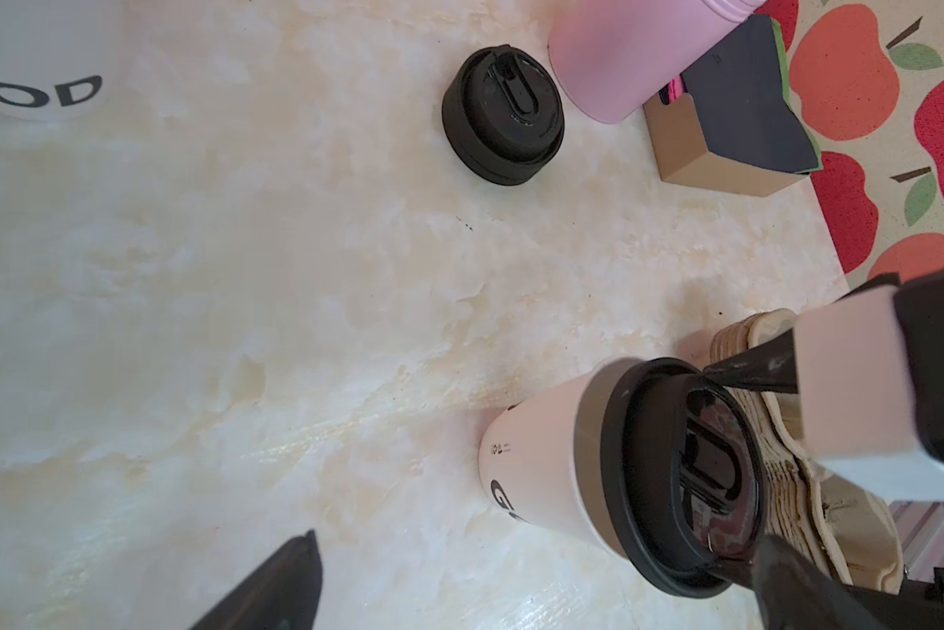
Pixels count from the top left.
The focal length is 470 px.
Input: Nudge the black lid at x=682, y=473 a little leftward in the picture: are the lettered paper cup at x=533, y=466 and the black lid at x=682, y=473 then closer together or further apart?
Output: closer together
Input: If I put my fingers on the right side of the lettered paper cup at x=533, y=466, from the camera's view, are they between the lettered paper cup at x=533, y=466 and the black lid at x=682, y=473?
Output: yes
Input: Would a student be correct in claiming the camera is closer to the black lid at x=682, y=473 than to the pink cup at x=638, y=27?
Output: yes
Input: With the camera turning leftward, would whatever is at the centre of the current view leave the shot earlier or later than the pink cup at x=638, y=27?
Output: later
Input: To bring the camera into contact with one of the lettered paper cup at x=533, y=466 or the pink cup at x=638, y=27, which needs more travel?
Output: the pink cup
